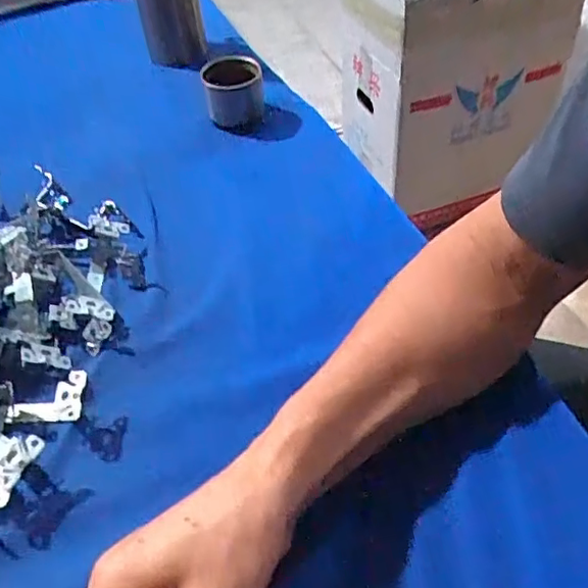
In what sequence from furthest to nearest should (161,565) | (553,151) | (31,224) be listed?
(31,224) → (553,151) → (161,565)

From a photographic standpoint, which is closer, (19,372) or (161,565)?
(161,565)

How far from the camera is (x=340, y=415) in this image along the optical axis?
332 mm

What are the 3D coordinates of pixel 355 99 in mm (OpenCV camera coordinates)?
(136, -427, 1321)

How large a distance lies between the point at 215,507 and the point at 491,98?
1.079 meters

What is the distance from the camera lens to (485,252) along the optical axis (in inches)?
15.14

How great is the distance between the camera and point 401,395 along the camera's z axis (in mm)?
354

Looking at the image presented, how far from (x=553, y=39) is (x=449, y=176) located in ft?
1.031

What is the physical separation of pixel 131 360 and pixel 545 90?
3.609 ft

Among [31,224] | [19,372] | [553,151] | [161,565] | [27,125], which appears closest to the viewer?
[161,565]

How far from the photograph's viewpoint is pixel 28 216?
514 mm

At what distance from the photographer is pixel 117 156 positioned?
40.98 inches

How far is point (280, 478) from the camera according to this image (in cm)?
30.1

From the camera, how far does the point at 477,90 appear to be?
1.130 m

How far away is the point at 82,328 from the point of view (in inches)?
17.48

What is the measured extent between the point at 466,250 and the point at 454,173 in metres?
0.925

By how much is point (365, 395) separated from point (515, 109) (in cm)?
103.2

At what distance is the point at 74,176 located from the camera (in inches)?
43.41

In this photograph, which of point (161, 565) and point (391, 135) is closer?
point (161, 565)

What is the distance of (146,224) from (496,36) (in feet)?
2.376

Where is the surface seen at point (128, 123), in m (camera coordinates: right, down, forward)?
(-0.262, -0.270, 0.950)

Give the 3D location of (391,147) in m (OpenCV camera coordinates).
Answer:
(0.200, -0.301, 1.236)

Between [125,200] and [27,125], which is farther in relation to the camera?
[125,200]
